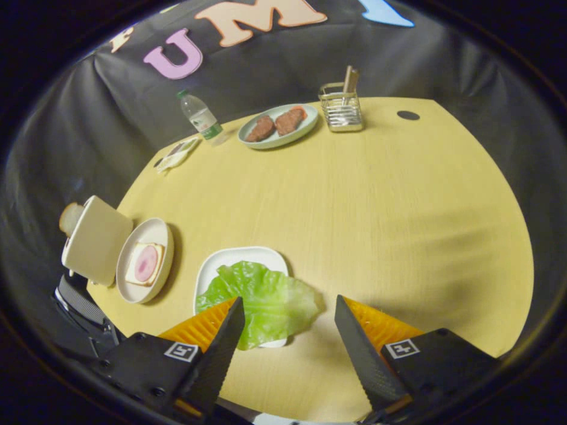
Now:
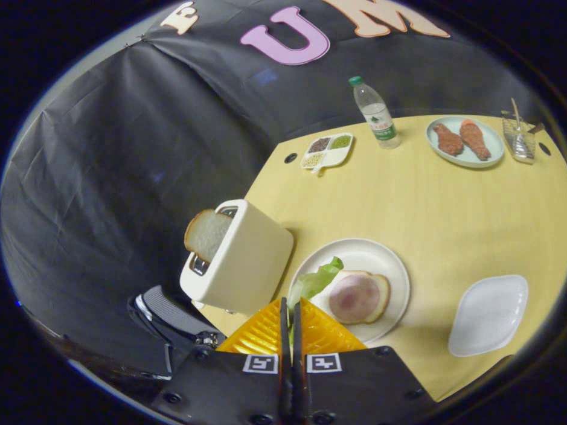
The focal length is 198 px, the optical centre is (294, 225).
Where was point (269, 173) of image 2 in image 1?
[142, 176]
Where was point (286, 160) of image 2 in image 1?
[155, 165]
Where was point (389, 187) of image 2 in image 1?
[195, 178]
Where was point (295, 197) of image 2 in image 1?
[145, 195]
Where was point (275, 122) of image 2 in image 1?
[157, 131]
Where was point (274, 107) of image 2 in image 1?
[156, 118]
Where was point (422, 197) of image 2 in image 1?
[212, 182]
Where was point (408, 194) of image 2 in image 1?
[204, 181]
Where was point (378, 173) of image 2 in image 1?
[195, 168]
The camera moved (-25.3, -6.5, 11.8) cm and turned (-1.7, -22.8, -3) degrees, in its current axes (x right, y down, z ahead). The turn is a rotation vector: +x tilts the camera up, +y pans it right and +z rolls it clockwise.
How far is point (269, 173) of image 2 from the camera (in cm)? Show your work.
Same point in image 1: (142, 176)
Lens distortion: too large to triangulate
Depth ~ 72.4 cm
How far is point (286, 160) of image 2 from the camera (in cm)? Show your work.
Same point in image 1: (155, 165)
Lens distortion: too large to triangulate
Depth ~ 70.6 cm
